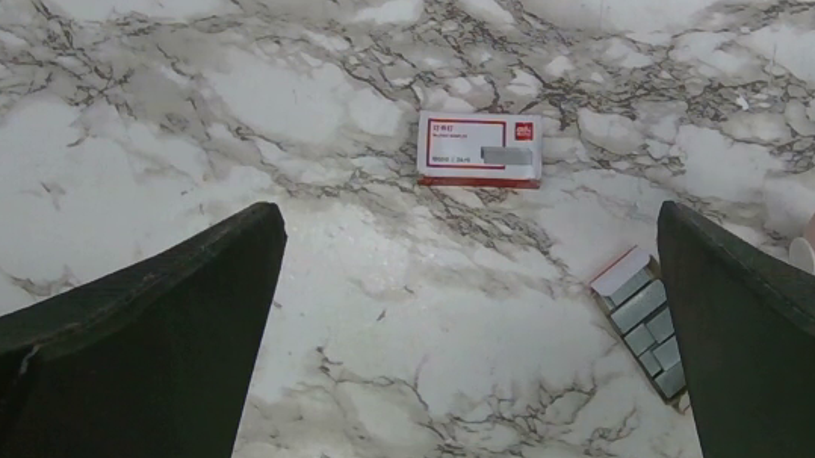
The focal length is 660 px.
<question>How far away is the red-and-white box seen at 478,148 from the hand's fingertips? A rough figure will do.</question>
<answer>approximately 21 centimetres</answer>
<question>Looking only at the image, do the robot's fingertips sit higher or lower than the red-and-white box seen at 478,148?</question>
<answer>lower</answer>
